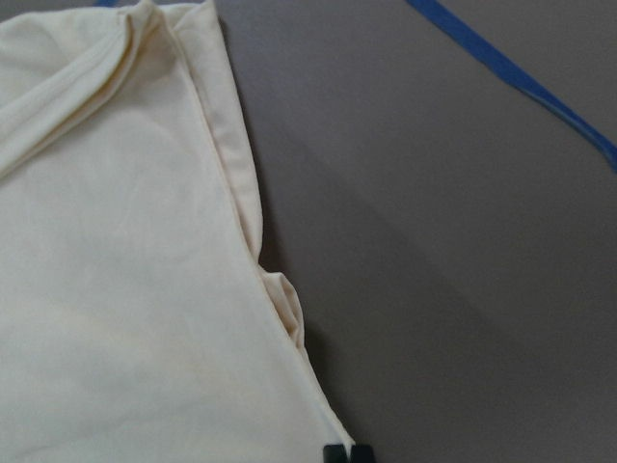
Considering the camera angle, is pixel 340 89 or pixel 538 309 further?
pixel 340 89

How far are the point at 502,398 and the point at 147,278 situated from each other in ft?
0.58

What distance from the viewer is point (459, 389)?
0.651 ft

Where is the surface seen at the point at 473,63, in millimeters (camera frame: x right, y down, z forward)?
(79, -80, 214)

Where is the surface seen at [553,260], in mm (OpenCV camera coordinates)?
(109, 14, 199)

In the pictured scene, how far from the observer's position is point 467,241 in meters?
0.21

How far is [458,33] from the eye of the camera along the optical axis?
0.710ft

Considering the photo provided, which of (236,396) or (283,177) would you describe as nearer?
(236,396)

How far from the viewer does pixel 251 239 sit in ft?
0.72

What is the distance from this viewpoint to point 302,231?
0.22 metres

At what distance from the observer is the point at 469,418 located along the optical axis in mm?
196

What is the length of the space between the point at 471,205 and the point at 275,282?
0.10 m

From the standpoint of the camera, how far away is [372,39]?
224 mm

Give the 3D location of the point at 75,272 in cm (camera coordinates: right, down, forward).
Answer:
(-12.1, 2.2, 23.0)

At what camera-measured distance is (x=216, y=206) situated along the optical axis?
223 mm

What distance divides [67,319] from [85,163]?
82 millimetres

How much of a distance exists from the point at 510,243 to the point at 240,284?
0.13m

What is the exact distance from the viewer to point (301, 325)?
211 millimetres

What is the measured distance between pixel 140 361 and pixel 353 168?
0.14 metres

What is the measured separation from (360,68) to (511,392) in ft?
0.55

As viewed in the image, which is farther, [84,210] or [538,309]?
[84,210]
